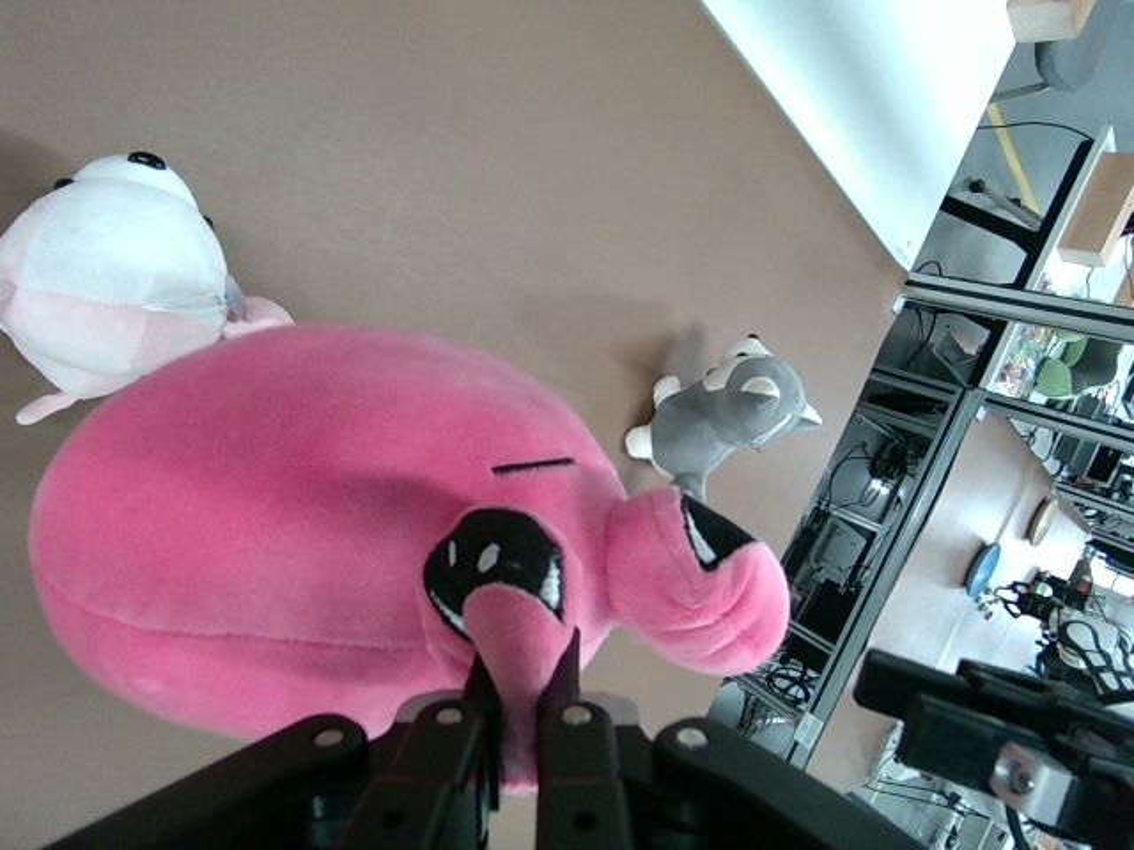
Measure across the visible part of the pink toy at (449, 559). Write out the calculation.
Actual size ≈ 19.8 cm
Endpoints: (42, 482), (787, 624)
Size in the image = √((787 − 42)² + (624 − 482)²) = 758 px
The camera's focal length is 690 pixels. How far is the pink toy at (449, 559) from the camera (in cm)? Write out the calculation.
Depth = focal length × actual size ÷ size in the image = 690 × 19.8 ÷ 758 = 18.0 cm
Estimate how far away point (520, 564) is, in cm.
15.1
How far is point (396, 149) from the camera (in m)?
0.54
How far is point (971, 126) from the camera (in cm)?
113.3
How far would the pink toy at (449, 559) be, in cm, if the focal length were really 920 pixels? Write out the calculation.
Depth = focal length × actual size ÷ size in the image = 920 × 19.8 ÷ 758 = 24.0 cm
